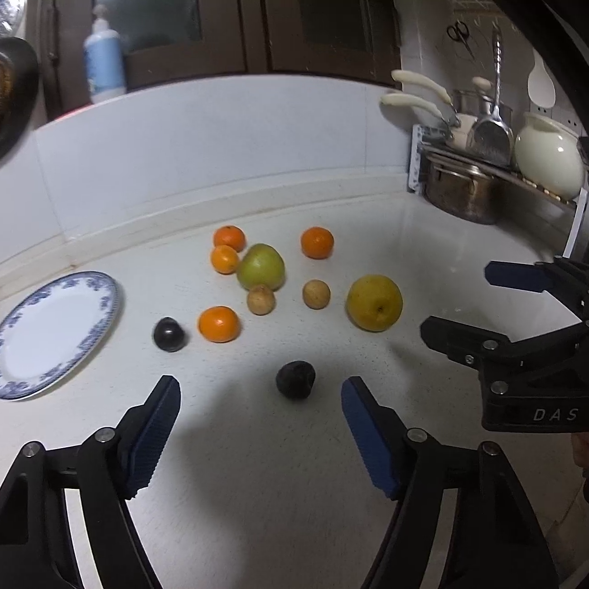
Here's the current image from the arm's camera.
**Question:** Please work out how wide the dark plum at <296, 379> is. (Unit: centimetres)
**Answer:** About 2.6 cm, judging by the image.

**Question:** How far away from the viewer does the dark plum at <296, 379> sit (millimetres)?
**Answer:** 179 mm, roughly.

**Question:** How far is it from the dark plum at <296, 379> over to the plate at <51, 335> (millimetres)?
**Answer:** The distance is about 277 mm.

